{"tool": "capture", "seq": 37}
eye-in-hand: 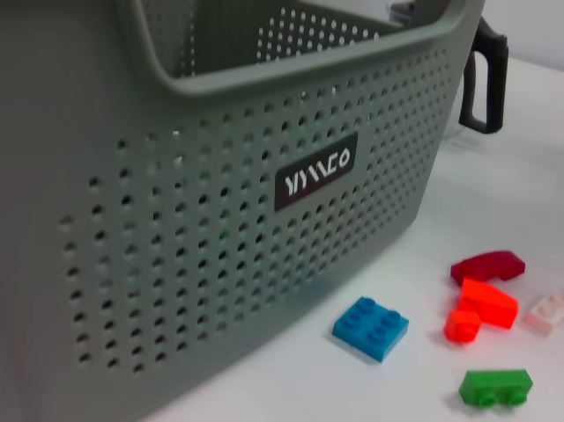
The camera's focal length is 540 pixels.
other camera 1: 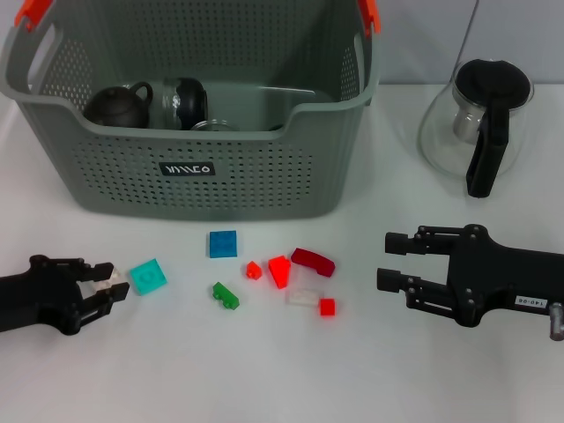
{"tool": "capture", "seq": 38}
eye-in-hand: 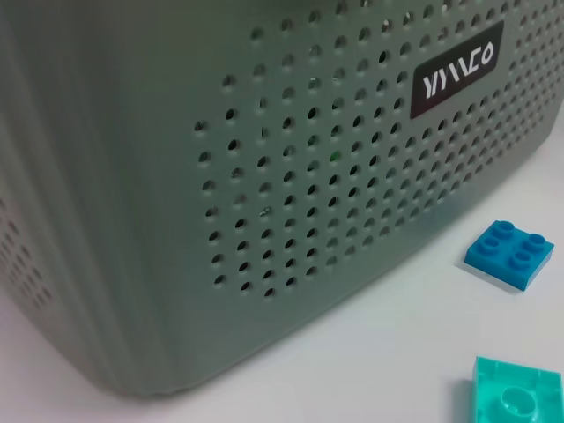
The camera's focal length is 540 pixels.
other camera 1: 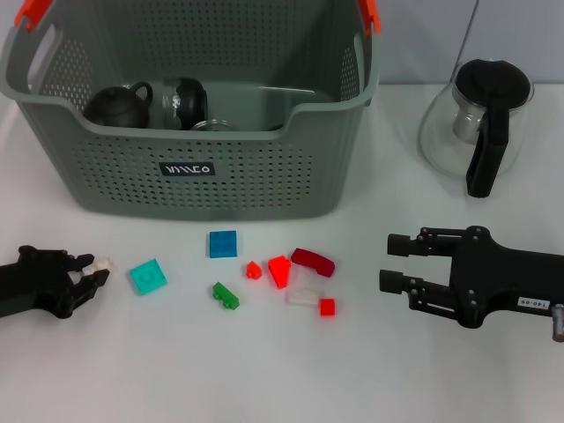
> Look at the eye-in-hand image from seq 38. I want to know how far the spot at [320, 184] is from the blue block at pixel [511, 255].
12.6cm
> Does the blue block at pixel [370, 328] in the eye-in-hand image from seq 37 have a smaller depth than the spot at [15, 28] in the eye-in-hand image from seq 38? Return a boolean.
false
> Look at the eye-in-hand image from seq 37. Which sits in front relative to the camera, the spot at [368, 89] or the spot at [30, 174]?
the spot at [30, 174]
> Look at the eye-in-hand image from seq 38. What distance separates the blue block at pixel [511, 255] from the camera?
26.4cm
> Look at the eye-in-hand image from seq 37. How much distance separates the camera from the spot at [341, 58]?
20.8cm
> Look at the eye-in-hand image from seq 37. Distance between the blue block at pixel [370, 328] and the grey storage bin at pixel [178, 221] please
14.9cm
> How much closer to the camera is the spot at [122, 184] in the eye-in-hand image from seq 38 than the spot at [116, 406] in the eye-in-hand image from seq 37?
8.0cm
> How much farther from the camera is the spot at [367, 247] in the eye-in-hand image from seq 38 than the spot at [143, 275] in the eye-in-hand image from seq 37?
3.9cm
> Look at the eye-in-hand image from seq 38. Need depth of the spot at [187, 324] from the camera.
18.8cm
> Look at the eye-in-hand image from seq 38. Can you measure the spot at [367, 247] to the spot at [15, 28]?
16.4cm
